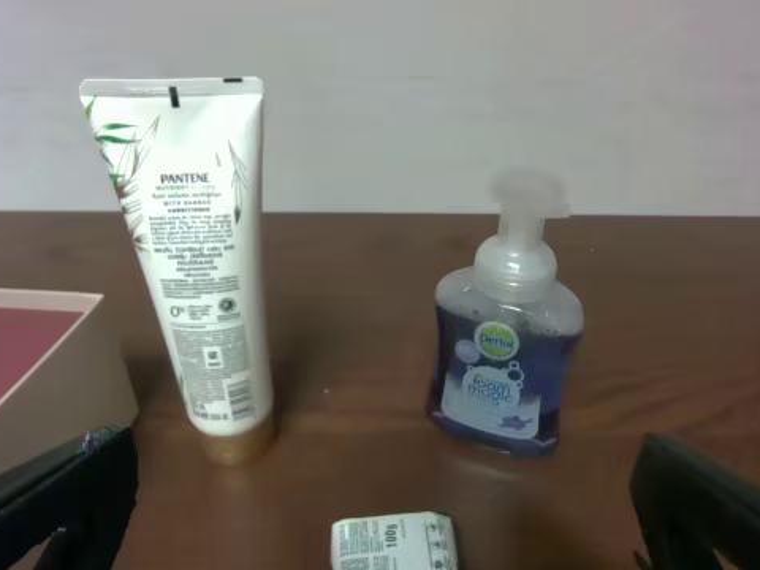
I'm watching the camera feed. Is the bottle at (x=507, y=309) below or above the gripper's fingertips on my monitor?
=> In the picture, the bottle at (x=507, y=309) is above the gripper's fingertips.
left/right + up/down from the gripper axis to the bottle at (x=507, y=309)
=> It's 67 mm right and 54 mm down in the gripper's frame.
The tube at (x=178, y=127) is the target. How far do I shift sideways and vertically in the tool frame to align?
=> To center the tube at (x=178, y=127) on the tool axis, the gripper moves 87 mm left and 41 mm up.
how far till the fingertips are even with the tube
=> Something like 154 mm.
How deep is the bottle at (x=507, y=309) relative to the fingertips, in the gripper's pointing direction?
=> Something like 169 mm.
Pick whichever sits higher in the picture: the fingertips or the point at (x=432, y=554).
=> In the picture, the fingertips appear higher than the point at (x=432, y=554).
